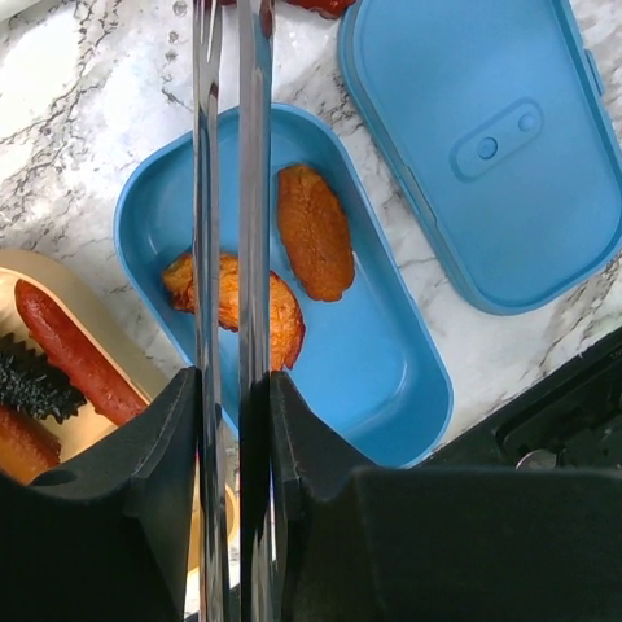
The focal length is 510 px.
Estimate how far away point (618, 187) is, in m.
0.256
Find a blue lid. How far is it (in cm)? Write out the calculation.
Pixel: (477, 93)
Opposite edges: (398, 178), (600, 78)
Apparent size = √((600 − 398)² + (178 − 78)²) = 225 px
Real size ≈ 10.6 cm
Distance from the camera = focal length × real size ÷ apparent size = 510 × 10.6 ÷ 225 = 24.0 cm
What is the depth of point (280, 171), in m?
0.230
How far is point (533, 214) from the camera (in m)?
0.256
